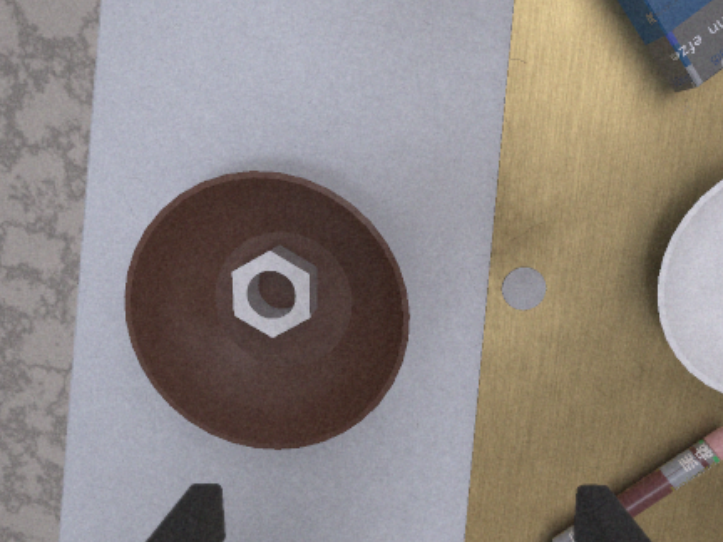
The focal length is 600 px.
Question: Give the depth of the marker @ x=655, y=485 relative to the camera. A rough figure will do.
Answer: About 12 inches.

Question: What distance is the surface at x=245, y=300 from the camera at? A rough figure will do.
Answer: About 12 inches.

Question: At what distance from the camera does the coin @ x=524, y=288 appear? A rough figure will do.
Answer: About 12 inches.

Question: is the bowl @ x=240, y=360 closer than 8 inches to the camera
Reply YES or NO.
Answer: NO.

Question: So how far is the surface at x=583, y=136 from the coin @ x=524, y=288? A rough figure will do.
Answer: About 3 inches.

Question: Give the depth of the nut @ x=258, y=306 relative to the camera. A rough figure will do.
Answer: About 12 inches.

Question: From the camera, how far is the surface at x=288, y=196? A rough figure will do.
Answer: About 11 inches.

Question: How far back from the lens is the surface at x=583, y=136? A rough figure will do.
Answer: About 11 inches.

